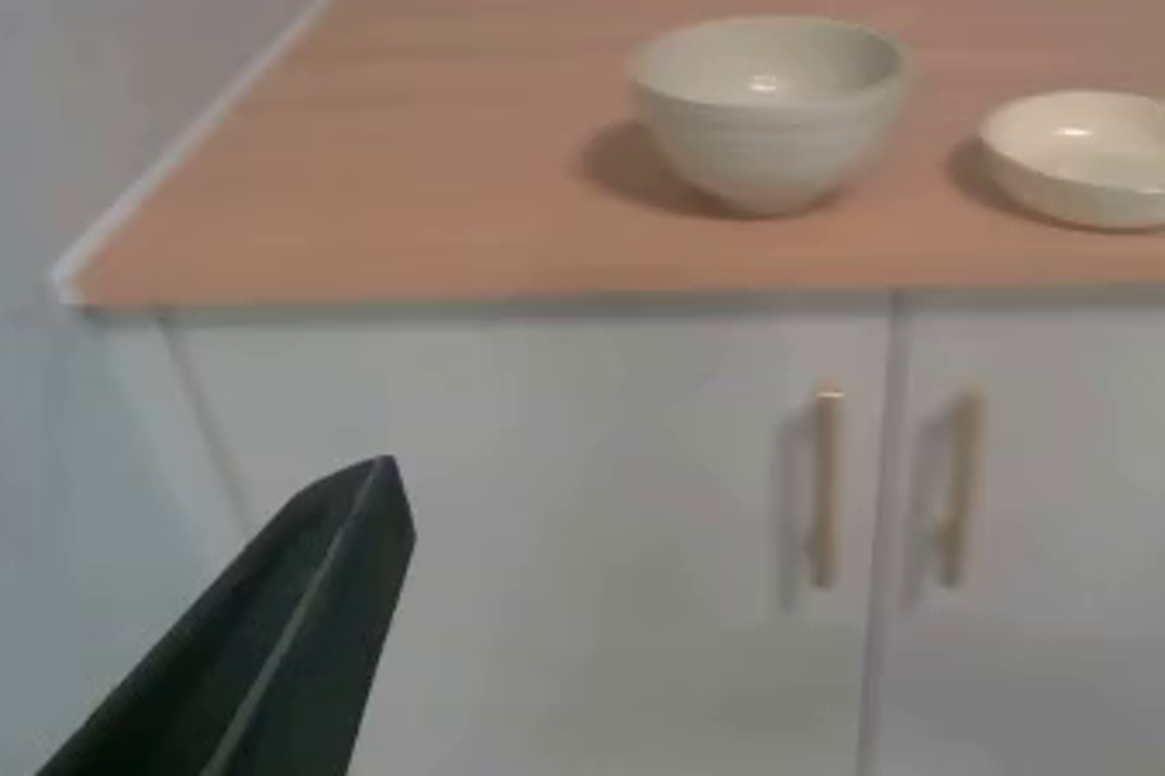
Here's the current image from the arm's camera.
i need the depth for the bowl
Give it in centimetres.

51.2

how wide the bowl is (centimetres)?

12.4

